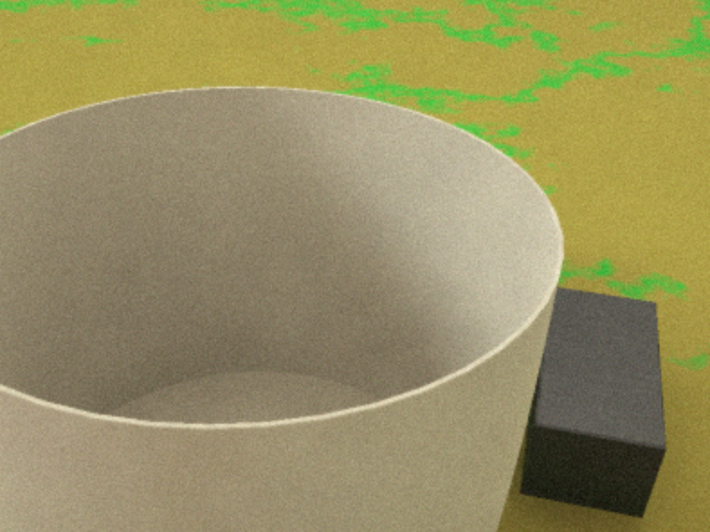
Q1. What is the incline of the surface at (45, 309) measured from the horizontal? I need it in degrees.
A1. 88°

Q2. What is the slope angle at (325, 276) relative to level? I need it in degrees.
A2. 87°

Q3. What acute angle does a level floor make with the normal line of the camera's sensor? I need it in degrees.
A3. 32°

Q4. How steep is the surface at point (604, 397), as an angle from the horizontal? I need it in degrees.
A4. 0°

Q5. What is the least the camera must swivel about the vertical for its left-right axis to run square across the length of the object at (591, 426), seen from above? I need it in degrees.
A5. 12°

